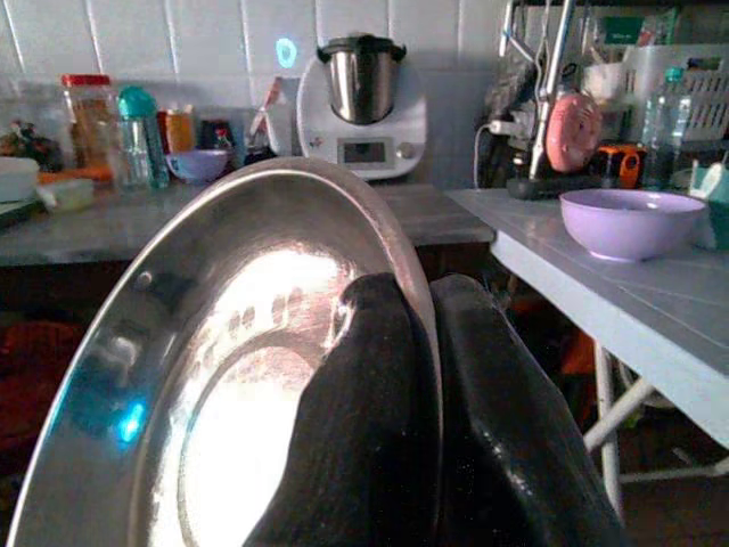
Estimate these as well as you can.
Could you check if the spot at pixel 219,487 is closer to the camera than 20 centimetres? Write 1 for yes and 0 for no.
1
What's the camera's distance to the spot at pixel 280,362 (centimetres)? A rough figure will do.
16 centimetres
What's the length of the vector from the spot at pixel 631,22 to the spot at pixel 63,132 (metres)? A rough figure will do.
1.45 metres
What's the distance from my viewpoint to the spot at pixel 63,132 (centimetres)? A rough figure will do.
117 centimetres
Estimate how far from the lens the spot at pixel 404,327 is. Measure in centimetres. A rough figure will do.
7 centimetres
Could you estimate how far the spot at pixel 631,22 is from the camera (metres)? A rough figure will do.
1.16 metres
